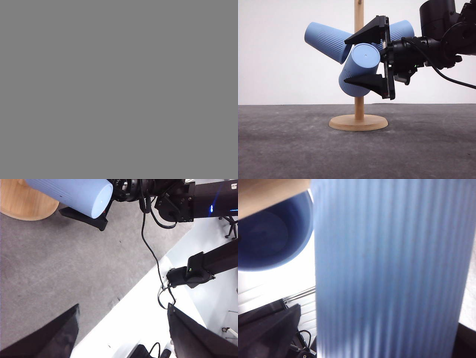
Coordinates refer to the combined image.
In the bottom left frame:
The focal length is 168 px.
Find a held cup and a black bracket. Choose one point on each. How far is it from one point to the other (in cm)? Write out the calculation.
Held cup: at (71, 194), depth ≈ 23.8 cm
Black bracket: at (193, 272), depth ≈ 49.8 cm
Difference in the image plane ≈ 30.2 cm
Depth difference = 49.8 - 23.8 = 26.0 cm
Distance = √(difference in the image plane² + depth difference²) = √(30.2² + 26.0²) = 39.9 cm
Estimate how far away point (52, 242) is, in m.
0.360
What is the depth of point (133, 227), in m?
0.534
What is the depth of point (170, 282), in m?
0.579
